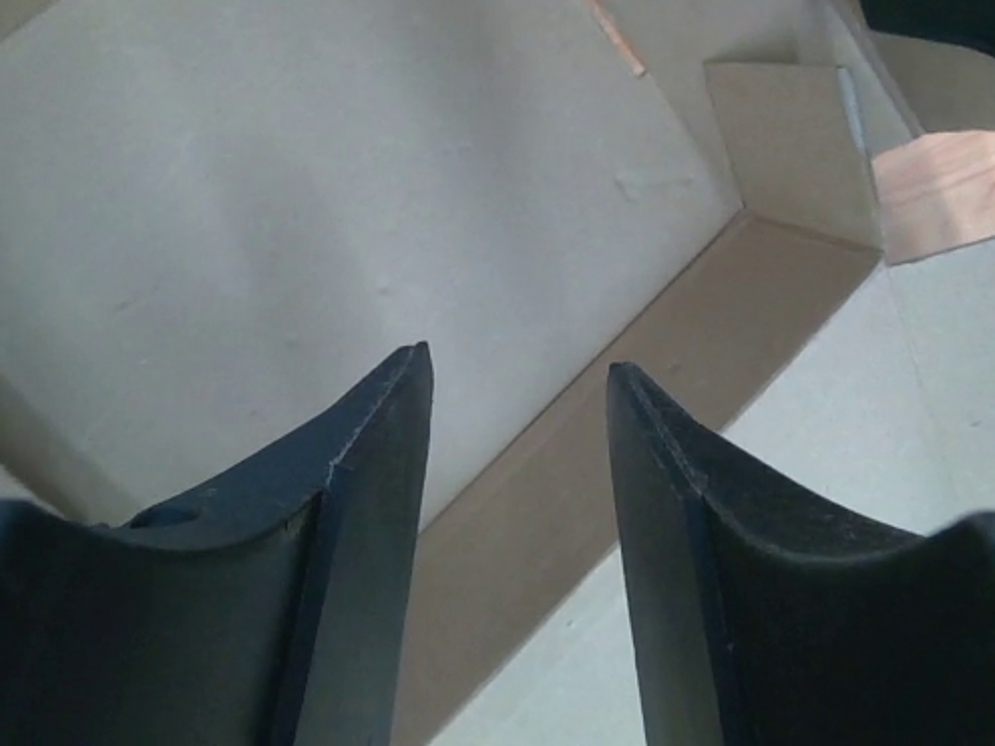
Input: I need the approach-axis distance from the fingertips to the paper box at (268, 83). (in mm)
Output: 96mm
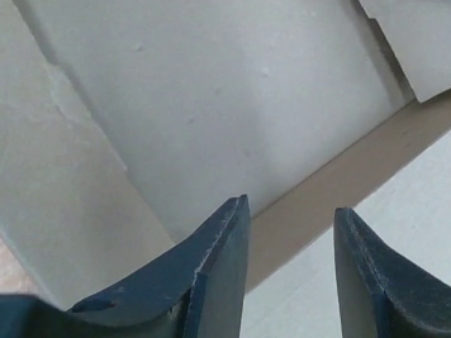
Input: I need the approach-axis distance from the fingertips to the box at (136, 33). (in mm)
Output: 129mm
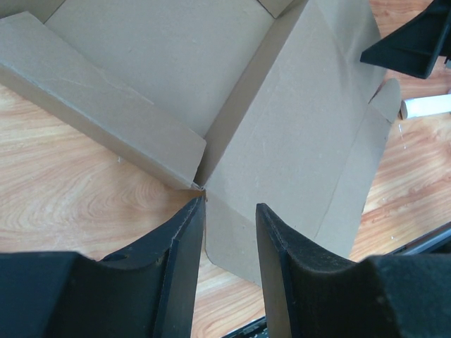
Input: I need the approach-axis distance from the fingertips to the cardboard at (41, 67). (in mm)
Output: 95mm
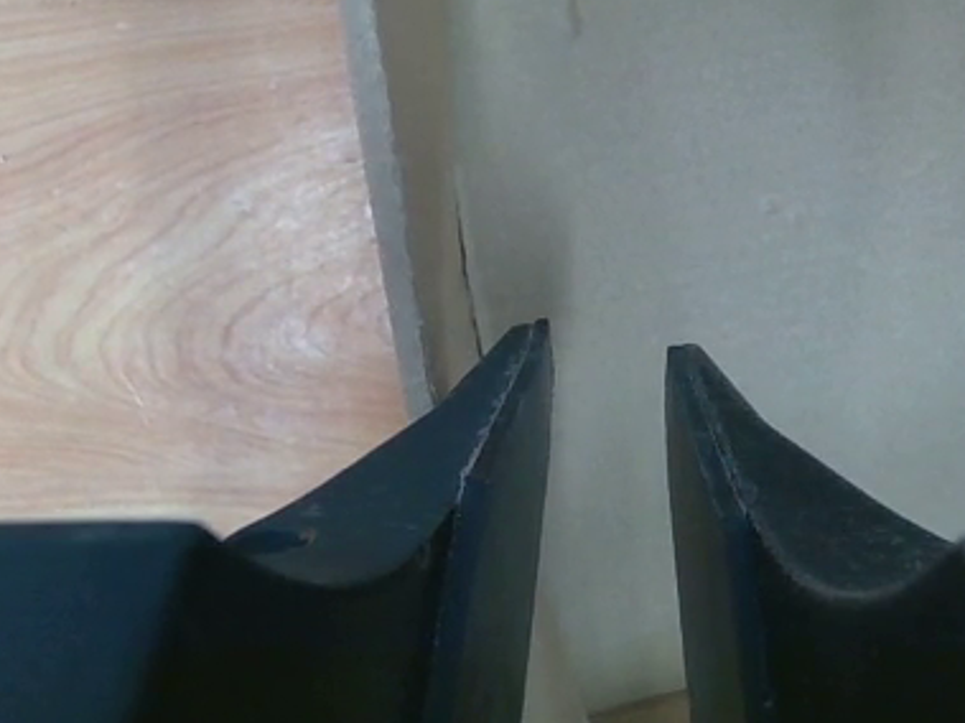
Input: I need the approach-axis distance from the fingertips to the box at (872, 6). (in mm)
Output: 74mm
